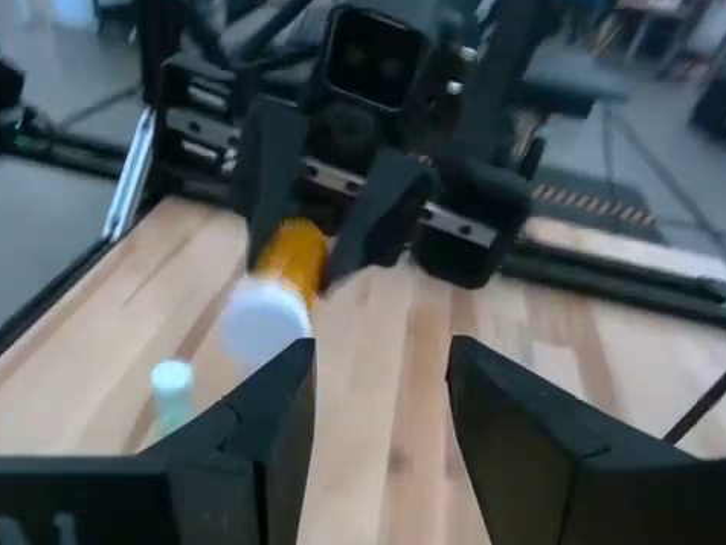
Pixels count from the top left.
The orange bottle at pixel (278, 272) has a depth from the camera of 16 cm.
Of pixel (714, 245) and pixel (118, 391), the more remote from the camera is pixel (714, 245).
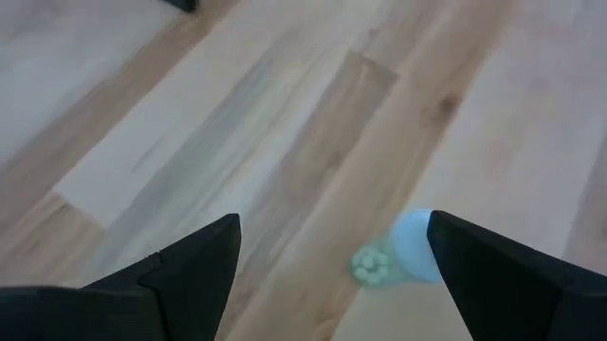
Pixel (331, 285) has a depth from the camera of 16 cm.
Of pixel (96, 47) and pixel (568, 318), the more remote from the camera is pixel (96, 47).
